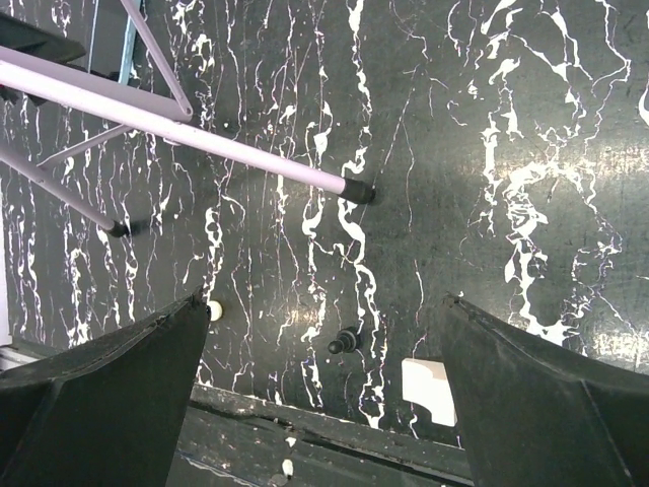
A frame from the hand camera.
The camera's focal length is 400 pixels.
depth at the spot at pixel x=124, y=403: 88 millimetres
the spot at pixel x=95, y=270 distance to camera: 560 millimetres
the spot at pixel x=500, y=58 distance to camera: 280 millimetres
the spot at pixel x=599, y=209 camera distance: 254 millimetres
